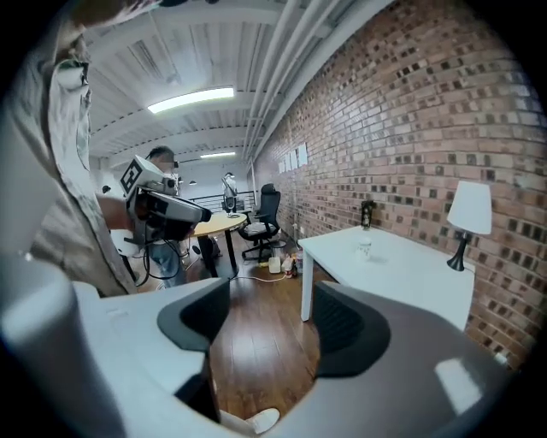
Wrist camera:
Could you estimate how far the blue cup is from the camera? blue cup not visible
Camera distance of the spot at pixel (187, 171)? 4.40 meters
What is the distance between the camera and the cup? 0.49 meters
